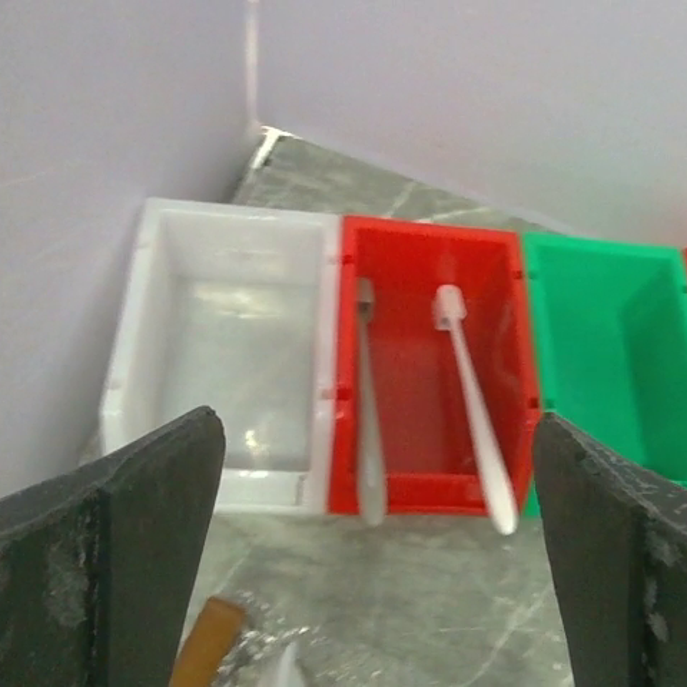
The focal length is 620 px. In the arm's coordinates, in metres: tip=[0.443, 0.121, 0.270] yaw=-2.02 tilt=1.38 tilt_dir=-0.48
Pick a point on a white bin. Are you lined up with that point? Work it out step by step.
White bin: pixel (226, 318)
Where the gripper would land if lowered straight down: (315, 570)
Gap right in the image: about -0.075 m
Gap up in the image: about 0.165 m
Image right, in the arm's axes = (cos(yaw), sin(yaw)) = (cos(-2.02), sin(-2.02)) = (-0.434, -0.901)
Image up, in the arm's axes = (-sin(yaw), cos(yaw)) = (0.901, -0.434)
Move = gap right * image right + gap up * image up = -0.075 * (-0.434, -0.901) + 0.165 * (0.901, -0.434) = (0.181, -0.004) m
Goal = tip + move = (0.443, 0.121) + (0.181, -0.004) = (0.624, 0.117) m
Distance to move = sqrt(0.181^2 + (-0.004)^2) = 0.181 m
Lined up (within 0.02 m)? 0.181 >= 0.02, so no
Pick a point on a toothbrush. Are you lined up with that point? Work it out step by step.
Toothbrush: pixel (450, 304)
Where the gripper would land if lowered straight down: (315, 570)
Gap right in the image: about 0.080 m
Gap up in the image: about 0.182 m
Image right, in the arm's axes = (cos(yaw), sin(yaw)) = (cos(-2.02), sin(-2.02)) = (-0.434, -0.901)
Image up, in the arm's axes = (-sin(yaw), cos(yaw)) = (0.901, -0.434)
Move = gap right * image right + gap up * image up = 0.080 * (-0.434, -0.901) + 0.182 * (0.901, -0.434) = (0.129, -0.151) m
Goal = tip + move = (0.443, 0.121) + (0.129, -0.151) = (0.572, -0.030) m
Distance to move = sqrt(0.129^2 + (-0.151)^2) = 0.199 m
Lined up (within 0.02 m)? 0.199 >= 0.02, so no
